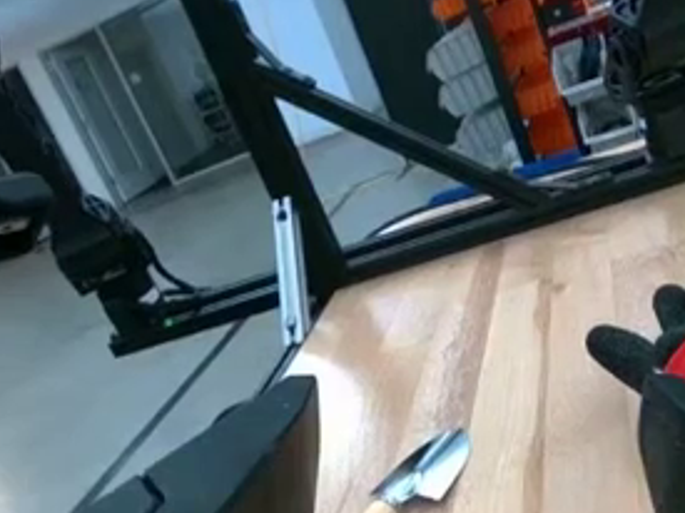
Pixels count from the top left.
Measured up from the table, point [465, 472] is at 0 millimetres.
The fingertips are 195 millimetres off the table.
